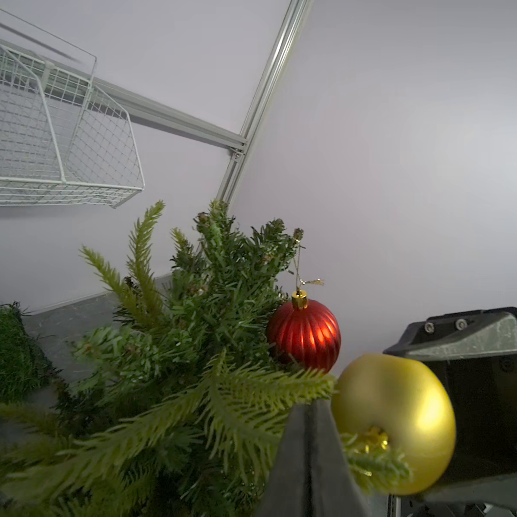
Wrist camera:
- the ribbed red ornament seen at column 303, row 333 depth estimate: 196 mm
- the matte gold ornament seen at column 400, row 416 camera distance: 106 mm
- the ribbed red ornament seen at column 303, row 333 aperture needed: 55 mm
